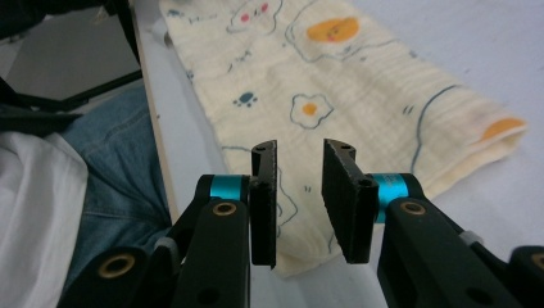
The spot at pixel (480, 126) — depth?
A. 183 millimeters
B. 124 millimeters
B. 124 millimeters
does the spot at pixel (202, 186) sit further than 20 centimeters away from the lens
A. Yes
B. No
B. No
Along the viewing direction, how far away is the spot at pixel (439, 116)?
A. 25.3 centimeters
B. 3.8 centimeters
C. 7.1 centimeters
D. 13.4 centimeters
D. 13.4 centimeters
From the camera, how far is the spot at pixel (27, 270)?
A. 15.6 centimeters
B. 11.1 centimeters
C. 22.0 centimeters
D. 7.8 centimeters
C. 22.0 centimeters
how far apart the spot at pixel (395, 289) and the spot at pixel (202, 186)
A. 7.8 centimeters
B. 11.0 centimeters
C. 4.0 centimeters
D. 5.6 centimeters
D. 5.6 centimeters
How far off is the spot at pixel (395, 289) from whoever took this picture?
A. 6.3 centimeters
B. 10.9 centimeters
A. 6.3 centimeters
